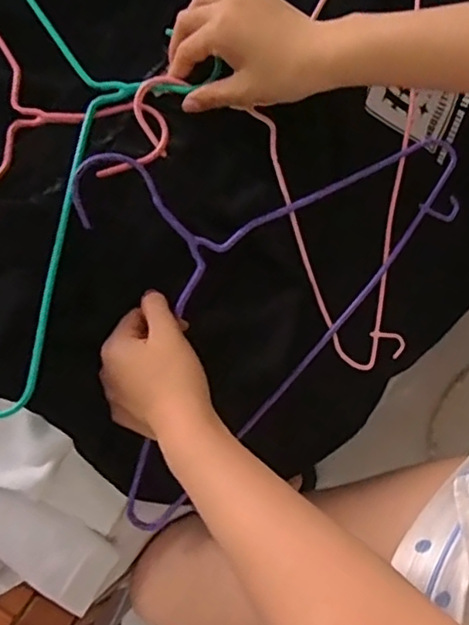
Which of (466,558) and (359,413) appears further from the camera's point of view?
(359,413)

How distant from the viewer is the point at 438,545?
0.43m

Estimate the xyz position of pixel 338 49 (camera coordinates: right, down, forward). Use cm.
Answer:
(6.9, -17.4, 37.3)

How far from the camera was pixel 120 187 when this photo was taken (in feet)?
1.59

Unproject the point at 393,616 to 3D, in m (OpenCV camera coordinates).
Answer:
(0.076, 0.142, 0.282)

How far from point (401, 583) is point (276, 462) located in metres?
0.30

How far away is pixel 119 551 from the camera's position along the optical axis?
51.8 centimetres

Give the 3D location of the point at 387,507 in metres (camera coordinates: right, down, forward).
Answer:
(0.141, 0.175, 0.536)

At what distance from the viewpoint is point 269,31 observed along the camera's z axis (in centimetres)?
38.9

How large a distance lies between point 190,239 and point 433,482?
12.38 inches

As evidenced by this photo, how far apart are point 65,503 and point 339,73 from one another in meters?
0.39

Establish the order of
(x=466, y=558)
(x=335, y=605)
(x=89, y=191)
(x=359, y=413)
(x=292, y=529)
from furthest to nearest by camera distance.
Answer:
(x=359, y=413), (x=89, y=191), (x=466, y=558), (x=292, y=529), (x=335, y=605)

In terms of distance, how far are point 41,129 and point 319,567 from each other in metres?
0.36

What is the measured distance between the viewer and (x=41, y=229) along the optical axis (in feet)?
1.49

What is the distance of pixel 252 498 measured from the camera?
35.7cm

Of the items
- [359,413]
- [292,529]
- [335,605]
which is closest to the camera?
[335,605]

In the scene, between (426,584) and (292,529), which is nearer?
(292,529)

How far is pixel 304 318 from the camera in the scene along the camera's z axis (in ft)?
1.60

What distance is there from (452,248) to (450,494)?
246mm

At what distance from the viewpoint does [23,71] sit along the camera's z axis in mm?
462

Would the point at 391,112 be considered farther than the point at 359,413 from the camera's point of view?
No

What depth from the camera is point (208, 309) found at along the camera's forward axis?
0.49 metres

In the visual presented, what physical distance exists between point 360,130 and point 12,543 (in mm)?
433
